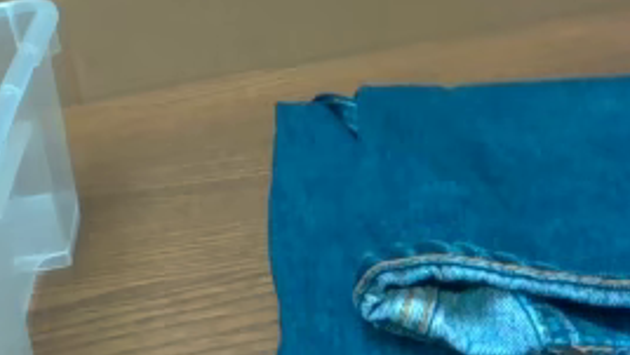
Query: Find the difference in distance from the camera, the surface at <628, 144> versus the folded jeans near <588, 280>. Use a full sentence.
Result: The depth offset of the surface at <628, 144> relative to the folded jeans near <588, 280> is 0.112 m.
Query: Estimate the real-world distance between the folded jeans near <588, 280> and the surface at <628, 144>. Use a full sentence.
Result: The distance separating the folded jeans near <588, 280> and the surface at <628, 144> is roughly 0.135 m.
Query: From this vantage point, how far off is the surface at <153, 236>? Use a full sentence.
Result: Looking through the camera, the surface at <153, 236> is about 0.441 m away.
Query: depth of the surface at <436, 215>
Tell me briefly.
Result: The surface at <436, 215> sits 0.322 m from the camera.
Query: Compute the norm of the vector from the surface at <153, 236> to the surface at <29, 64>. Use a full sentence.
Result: The vector from the surface at <153, 236> to the surface at <29, 64> has a length of 0.137 m.
